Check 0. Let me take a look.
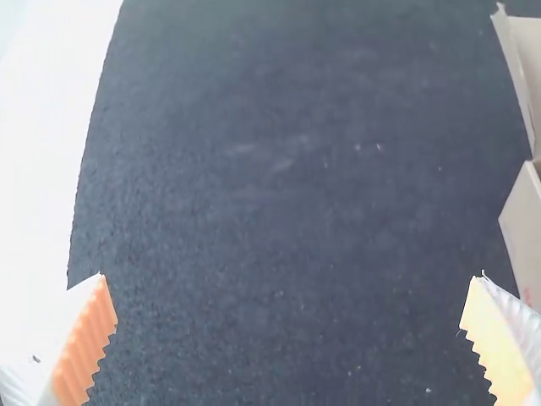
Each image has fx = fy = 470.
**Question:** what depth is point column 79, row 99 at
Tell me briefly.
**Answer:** 53 cm.

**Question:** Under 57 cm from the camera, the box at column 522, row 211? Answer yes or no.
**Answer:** Yes.

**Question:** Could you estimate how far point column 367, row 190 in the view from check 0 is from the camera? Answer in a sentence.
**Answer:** It's about 41 cm away.

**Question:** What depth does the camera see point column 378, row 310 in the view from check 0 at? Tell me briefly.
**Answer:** 35 cm or so.

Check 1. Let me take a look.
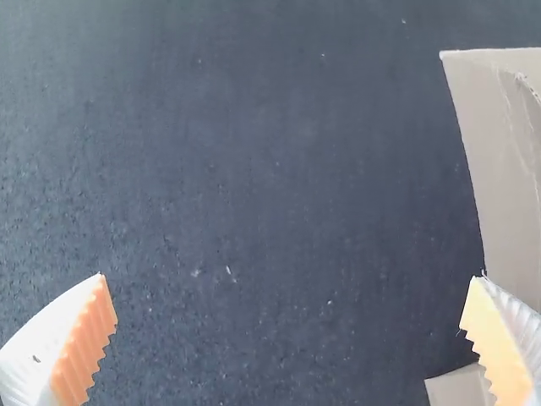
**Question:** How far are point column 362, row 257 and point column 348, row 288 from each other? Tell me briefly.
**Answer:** Straight line: 2 cm.

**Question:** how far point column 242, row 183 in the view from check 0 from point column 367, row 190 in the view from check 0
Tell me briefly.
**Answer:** About 11 cm, straight-line.

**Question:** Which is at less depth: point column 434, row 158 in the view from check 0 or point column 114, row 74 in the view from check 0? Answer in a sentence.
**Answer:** Point column 434, row 158 in the view from check 0 is closer.

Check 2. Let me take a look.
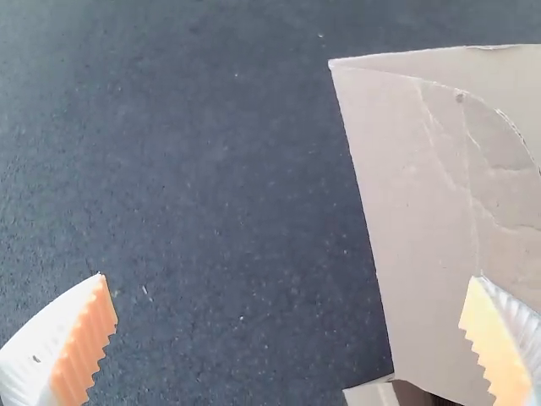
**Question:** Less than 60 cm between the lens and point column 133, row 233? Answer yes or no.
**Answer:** Yes.

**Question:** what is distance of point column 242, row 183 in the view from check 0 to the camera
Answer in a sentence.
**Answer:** I'd say 42 cm.

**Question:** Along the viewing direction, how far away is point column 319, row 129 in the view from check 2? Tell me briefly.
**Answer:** Maybe 33 cm.

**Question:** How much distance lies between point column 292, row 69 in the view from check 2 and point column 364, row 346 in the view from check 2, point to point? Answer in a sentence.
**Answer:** They're about 21 cm apart.

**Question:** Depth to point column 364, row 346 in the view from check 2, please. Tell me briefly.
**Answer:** 27 cm.

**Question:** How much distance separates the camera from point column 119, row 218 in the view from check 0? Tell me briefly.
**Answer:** Looks like 42 cm.

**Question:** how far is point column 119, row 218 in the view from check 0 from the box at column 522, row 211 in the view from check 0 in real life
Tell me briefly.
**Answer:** About 36 cm apart.

